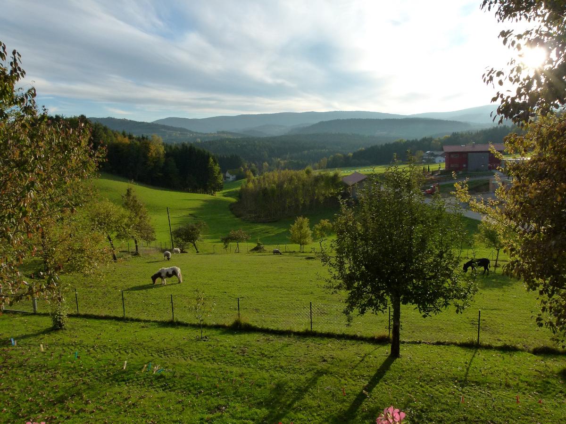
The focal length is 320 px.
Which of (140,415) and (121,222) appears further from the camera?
(121,222)

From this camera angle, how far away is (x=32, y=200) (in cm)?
764

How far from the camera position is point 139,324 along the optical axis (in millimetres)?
19453

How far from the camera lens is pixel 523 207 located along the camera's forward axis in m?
6.64

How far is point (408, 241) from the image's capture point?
43.1ft

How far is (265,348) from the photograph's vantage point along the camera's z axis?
15750 mm

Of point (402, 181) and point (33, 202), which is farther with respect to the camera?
point (402, 181)

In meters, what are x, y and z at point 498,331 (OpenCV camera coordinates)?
(12.31, 6.84, 18.22)

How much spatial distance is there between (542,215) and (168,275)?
2895 centimetres

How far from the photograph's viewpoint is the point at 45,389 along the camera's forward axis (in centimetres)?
1249

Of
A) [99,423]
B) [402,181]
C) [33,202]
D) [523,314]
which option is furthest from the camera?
[523,314]

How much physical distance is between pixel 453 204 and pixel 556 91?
8325 millimetres

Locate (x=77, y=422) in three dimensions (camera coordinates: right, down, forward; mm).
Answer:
(-6895, 7053, 10672)

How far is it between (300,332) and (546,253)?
13722mm

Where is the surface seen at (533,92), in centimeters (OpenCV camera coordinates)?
(512, -245, 652)

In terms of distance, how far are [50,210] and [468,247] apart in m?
48.7

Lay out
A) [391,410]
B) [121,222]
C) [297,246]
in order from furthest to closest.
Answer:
[297,246] > [121,222] > [391,410]

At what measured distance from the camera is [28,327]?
1906cm

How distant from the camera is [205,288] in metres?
28.2

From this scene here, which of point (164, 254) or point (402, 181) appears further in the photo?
point (164, 254)

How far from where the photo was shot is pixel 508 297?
2497 centimetres

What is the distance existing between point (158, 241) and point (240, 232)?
16.1 meters

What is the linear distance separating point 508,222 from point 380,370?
7.74 m
